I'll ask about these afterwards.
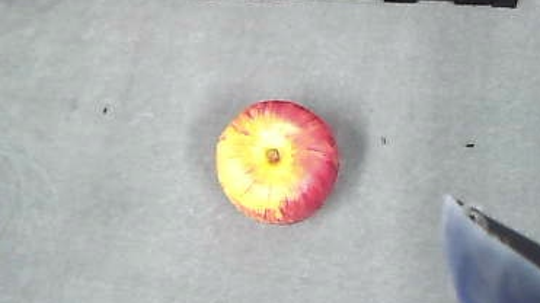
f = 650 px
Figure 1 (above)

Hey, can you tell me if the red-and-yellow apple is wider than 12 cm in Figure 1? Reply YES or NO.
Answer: NO.
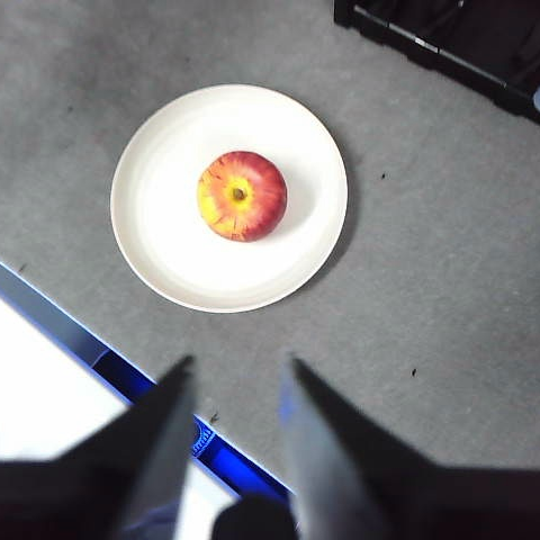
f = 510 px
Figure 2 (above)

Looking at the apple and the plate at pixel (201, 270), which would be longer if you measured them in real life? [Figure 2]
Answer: The plate.
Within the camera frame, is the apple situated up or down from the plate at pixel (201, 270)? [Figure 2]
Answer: Up.
